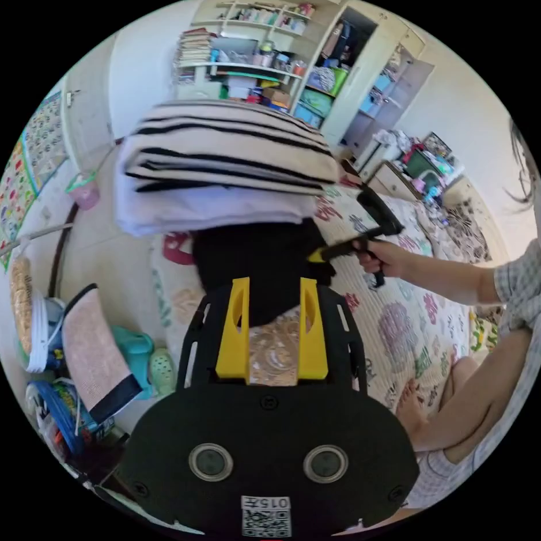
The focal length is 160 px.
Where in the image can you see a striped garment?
(225,148)

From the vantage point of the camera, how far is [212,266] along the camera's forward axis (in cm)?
26.8

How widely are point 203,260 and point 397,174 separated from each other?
5.673 feet

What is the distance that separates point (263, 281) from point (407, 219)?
88.6 cm

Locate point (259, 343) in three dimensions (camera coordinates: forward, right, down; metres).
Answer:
(0.242, -0.018, 0.117)

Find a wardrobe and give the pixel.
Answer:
(347, 68)

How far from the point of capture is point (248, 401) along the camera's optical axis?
0.04 meters

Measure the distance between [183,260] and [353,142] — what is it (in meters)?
2.61

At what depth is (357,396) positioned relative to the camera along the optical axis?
43mm

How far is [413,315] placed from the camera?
1.178ft

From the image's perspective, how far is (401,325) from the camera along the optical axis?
0.33 meters

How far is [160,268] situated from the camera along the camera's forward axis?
257mm

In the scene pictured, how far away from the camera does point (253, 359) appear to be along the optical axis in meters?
0.23

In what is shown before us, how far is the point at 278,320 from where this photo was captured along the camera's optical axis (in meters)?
0.27

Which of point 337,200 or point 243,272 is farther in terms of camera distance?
point 337,200

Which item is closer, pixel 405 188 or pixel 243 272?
pixel 243 272

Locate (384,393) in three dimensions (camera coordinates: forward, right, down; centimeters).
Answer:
(24.7, 26.0, 28.0)

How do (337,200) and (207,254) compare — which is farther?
(337,200)

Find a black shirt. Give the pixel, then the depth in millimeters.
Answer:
(260, 264), 289 millimeters

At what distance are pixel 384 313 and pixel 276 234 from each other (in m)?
0.32
